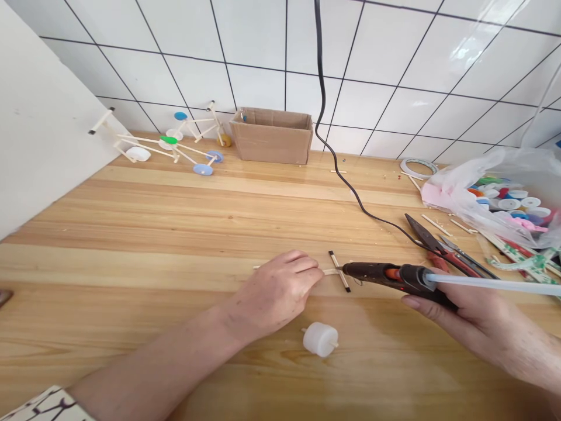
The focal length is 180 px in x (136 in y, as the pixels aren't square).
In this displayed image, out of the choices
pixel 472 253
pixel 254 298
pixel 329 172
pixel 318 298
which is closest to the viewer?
pixel 254 298

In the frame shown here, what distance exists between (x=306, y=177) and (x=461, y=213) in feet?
1.006

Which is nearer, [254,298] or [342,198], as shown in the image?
[254,298]

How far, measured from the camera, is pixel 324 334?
17.7cm

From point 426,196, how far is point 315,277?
322 millimetres

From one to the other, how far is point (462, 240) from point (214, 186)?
1.542 feet

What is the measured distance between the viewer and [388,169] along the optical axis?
0.408 meters

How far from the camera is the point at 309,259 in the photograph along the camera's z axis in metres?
0.215

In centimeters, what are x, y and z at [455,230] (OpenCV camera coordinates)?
(32.1, 4.9, 28.8)

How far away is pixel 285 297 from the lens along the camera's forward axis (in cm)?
17.0

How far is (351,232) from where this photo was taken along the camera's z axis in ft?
0.957

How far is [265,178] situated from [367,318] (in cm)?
34.5

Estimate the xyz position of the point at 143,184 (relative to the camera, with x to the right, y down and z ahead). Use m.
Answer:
(-0.238, -0.062, 0.370)

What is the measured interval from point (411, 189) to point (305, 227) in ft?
0.890

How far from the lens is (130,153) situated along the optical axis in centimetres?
39.0

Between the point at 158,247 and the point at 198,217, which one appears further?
the point at 198,217

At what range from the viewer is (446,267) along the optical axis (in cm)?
23.2

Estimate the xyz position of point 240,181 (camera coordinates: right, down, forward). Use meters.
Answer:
(-0.075, -0.076, 0.379)

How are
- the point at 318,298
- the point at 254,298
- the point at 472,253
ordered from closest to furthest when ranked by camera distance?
the point at 254,298 → the point at 318,298 → the point at 472,253

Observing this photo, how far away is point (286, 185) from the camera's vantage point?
1.204ft

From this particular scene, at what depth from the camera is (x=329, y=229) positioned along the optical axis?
11.69 inches

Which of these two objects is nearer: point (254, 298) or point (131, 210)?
point (254, 298)

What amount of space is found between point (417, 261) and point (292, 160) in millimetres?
347
